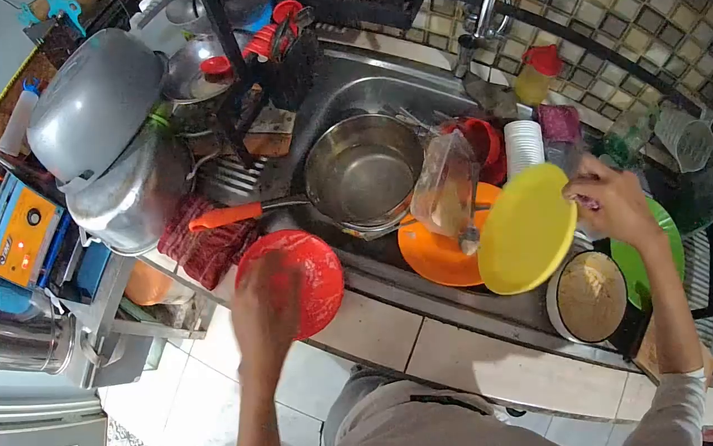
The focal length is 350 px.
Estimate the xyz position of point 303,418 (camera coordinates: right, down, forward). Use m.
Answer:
(-0.217, 0.782, 1.211)

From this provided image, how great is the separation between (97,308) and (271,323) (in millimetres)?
744

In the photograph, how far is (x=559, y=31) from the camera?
1.532 ft

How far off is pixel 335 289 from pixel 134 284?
98.2cm

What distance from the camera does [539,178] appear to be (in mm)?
454

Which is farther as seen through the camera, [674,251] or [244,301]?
[674,251]

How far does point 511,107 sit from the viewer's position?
0.59m

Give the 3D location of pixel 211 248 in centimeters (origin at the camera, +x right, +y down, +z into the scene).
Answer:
(-23.1, 4.0, 51.4)

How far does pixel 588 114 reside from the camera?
59.5 centimetres

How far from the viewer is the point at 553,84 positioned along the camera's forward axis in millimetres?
580

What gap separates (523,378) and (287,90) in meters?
0.63

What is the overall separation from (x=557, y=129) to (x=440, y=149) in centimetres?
25.8

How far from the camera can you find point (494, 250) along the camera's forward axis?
1.535 feet

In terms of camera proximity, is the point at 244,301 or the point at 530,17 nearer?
the point at 244,301

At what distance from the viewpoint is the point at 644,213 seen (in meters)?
0.27

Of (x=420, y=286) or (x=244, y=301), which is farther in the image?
(x=420, y=286)

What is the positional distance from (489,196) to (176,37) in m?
0.67

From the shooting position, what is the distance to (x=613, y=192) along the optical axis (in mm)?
288

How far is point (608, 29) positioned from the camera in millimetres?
400

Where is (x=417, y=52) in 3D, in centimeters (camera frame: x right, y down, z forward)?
(12.5, -35.5, 64.5)

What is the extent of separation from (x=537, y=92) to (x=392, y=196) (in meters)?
0.36
